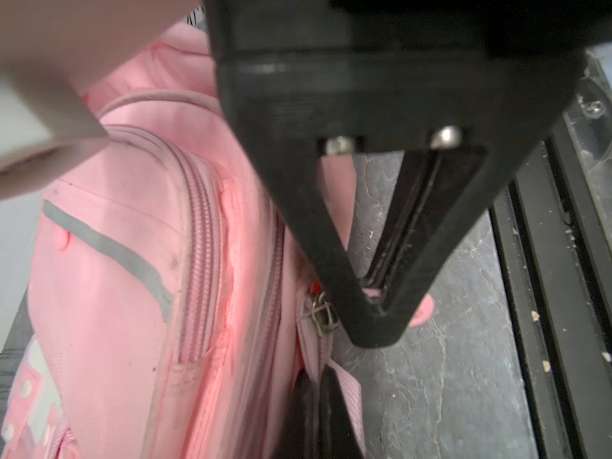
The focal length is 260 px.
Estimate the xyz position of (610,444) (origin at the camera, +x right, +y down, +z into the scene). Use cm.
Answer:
(17.2, 11.3, 13.5)

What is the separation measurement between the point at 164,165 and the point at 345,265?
0.087 meters

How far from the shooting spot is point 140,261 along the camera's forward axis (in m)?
0.115

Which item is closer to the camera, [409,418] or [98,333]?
[98,333]

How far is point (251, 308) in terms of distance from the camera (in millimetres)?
94

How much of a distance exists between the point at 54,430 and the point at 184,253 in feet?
0.722

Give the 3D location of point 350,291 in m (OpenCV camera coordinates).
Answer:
(0.012, 0.016, 0.069)

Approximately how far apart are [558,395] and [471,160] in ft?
0.622

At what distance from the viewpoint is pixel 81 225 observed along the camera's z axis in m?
0.150

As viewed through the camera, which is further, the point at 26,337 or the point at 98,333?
the point at 26,337

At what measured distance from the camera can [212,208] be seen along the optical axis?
0.101m

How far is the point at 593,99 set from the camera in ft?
0.611

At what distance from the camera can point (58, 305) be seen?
16.0 cm

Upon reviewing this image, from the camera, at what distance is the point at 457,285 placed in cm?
19.1

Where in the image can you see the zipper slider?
(322,314)

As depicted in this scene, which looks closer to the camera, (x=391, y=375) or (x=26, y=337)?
(x=391, y=375)

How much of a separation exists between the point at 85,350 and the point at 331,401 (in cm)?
13.6

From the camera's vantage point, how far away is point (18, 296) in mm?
498
